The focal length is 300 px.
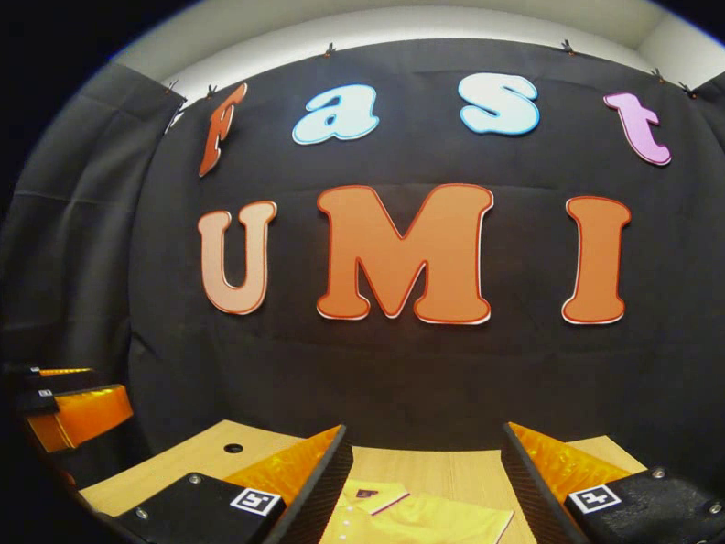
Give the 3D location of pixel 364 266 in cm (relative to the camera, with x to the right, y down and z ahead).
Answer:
(0.4, -1.3, 56.7)

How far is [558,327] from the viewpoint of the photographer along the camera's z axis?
47.5 centimetres

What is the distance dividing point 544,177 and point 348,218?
1.331ft

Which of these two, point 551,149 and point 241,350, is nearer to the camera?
point 551,149

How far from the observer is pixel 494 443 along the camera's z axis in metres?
0.517

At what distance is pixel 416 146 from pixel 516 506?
79.0 centimetres

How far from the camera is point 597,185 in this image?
0.447m

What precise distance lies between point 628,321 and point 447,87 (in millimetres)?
725

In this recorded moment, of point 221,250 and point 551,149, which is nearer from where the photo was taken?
point 551,149

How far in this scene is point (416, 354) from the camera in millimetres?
554

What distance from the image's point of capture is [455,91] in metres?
0.530

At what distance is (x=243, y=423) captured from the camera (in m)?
0.695

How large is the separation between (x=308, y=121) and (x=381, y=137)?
7.78 inches

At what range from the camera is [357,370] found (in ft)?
1.935

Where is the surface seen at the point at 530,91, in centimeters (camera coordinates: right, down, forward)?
(35.5, -50.6, 48.5)

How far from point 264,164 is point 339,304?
42.6cm

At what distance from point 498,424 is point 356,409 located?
32.5cm

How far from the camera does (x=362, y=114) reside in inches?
22.85

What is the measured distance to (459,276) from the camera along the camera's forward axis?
52.1 cm

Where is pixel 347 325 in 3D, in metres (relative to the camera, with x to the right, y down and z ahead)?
(-0.033, 0.122, 0.589)
